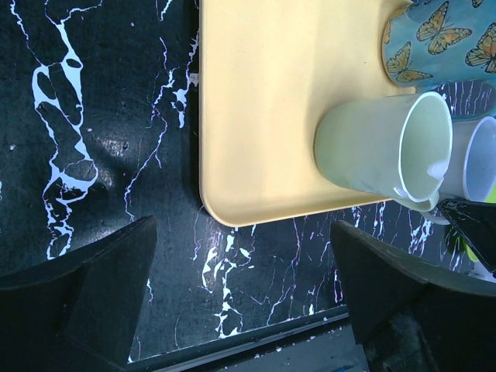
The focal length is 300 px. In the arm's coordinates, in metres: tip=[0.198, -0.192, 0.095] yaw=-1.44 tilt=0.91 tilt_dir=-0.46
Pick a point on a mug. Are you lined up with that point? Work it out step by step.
Mug: at (380, 146)
Going straight down, the gripper lands at: (176, 199)
Gap right in the image ≈ 0.127 m
Gap up in the image ≈ 0.040 m
Image right, in the arm's axes = (cos(yaw), sin(yaw)) = (cos(-1.44), sin(-1.44)) = (0.130, -0.991)
Image up, in the arm's axes = (-sin(yaw), cos(yaw)) = (0.991, 0.130)
Move = gap right * image right + gap up * image up = 0.127 * (0.130, -0.991) + 0.040 * (0.991, 0.130) = (0.056, -0.121) m
New position = tip + move = (0.198, -0.192) + (0.056, -0.121) = (0.254, -0.313) m
Distance to move = sqrt(0.056^2 + (-0.121)^2) = 0.133 m
Lined up (within 0.02 m)? 0.133 >= 0.02, so no
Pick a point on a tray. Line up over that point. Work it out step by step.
Tray: at (281, 61)
Going straight down, the gripper lands at: (176, 199)
Gap right in the image ≈ 0.093 m
Gap up in the image ≈ 0.110 m
Image right, in the arm's axes = (cos(yaw), sin(yaw)) = (cos(-1.44), sin(-1.44)) = (0.130, -0.991)
Image up, in the arm's axes = (-sin(yaw), cos(yaw)) = (0.991, 0.130)
Move = gap right * image right + gap up * image up = 0.093 * (0.130, -0.991) + 0.110 * (0.991, 0.130) = (0.121, -0.078) m
New position = tip + move = (0.198, -0.192) + (0.121, -0.078) = (0.319, -0.270) m
Distance to move = sqrt(0.121^2 + (-0.078)^2) = 0.144 m
Lined up to begin with (within 0.02 m)? 0.144 >= 0.02, so no
